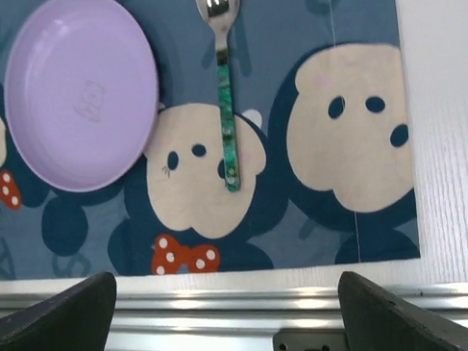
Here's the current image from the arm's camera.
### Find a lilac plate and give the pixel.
83,88

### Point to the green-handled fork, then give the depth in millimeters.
229,115, 347mm

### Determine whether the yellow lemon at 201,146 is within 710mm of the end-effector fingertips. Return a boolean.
I don't see a yellow lemon.

